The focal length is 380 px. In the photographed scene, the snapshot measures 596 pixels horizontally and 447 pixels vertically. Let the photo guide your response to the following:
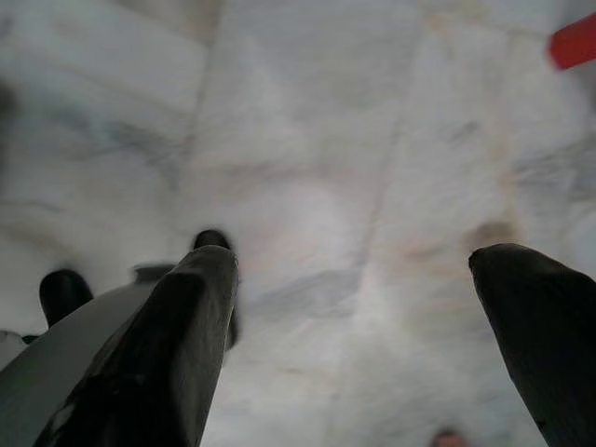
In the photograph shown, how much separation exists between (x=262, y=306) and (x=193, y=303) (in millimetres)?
575

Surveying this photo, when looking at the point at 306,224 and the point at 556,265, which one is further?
the point at 306,224

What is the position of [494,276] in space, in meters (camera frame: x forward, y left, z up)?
(0.089, -0.047, -0.014)

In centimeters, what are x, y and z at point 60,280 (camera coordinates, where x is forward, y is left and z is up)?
(56.6, 36.0, -9.3)

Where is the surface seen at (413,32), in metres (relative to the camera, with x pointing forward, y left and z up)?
(0.605, -0.186, 0.304)

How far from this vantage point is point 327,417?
664 mm

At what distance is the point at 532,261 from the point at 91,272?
0.654 meters

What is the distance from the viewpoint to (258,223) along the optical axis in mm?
613

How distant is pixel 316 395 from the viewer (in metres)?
0.656

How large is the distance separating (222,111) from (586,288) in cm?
57.8

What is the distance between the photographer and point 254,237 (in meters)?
0.615

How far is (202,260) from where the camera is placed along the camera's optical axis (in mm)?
87

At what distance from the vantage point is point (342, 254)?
0.632 m

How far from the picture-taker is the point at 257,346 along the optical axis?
63.5 centimetres

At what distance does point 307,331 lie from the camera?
64.1 centimetres

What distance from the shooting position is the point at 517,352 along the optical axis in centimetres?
7.9

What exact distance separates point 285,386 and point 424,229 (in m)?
0.361

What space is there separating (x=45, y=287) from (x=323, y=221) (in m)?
0.439

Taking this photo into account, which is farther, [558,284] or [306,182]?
[306,182]

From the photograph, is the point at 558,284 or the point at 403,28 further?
the point at 403,28
